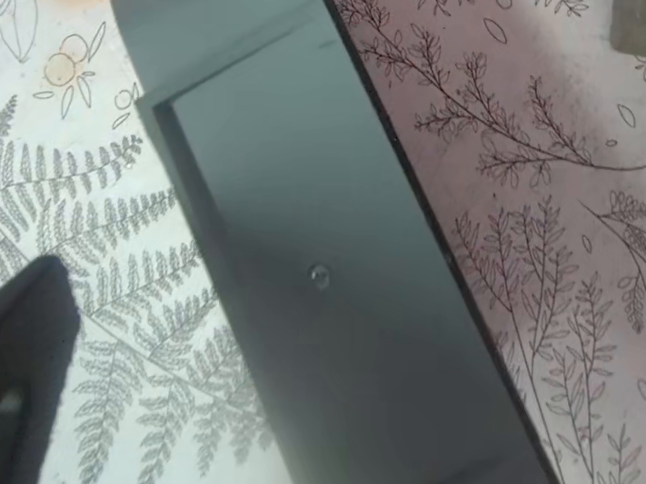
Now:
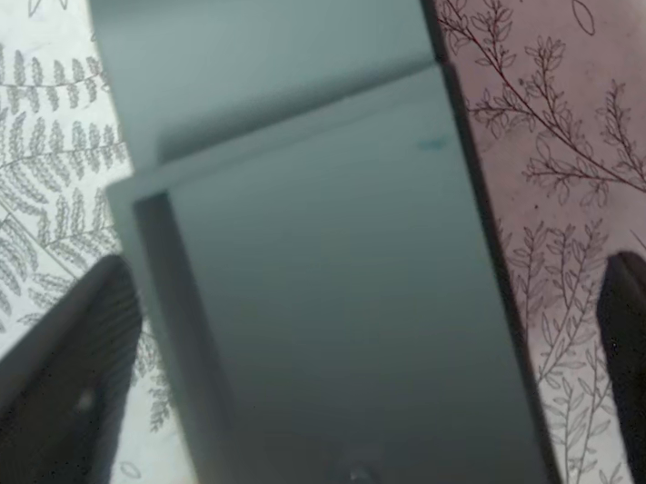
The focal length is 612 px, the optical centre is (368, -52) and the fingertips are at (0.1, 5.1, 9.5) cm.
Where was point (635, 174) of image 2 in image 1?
[568, 151]
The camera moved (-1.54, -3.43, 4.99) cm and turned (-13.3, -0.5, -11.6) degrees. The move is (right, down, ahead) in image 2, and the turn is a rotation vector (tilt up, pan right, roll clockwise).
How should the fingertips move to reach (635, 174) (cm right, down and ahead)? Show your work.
Match in image 1: (568, 151)
Lens distortion: small
Corrected for the turn = (568, 151) rotated by (13.3, 0.5, 11.6) degrees = (534, 37)
Parallax in y = 37 - 174 = -137 px
Pixels from centre = 37 - (-52) = 89 px
Depth = (focal length × move down - pixels from centre × move ahead) / parallax = (612 × (-3.43) - 89 × 4.99) / (-137) = (-2099.16 - 444.11) / (-137) = -2543.27 / (-137) = 18.6 cm
Right of the camera ≈ 8.1 cm
Down from the camera ≈ 6.4 cm
Offset = (right, down, depth) - fingertips = (8.1, 6.4, 18.6) - (0.1, 5.1, 9.5) = (8.0, 1.3, 9.1) cm
If I closed now, would that point be between the fingertips? no
